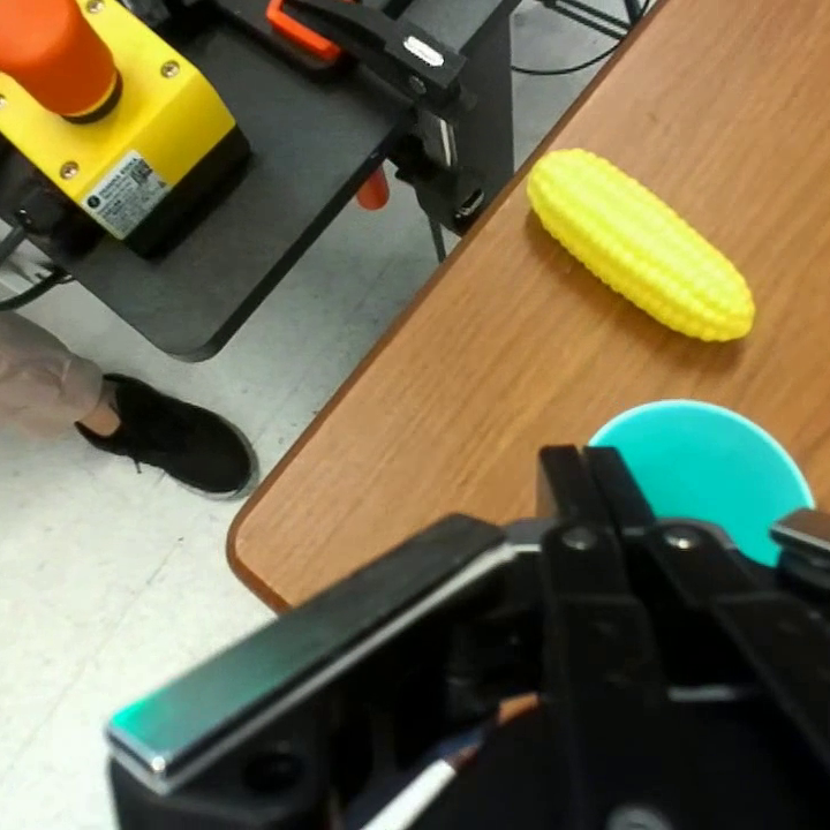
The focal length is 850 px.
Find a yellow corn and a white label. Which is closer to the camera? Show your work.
Yellow corn: pixel (606, 217), depth ~ 28.3 cm
White label: pixel (125, 197), depth ~ 34.4 cm
Depths: 28.3 < 34.4
Closer: yellow corn
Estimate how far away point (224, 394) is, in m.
1.100
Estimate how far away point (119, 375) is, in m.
1.042
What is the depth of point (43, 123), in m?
0.337
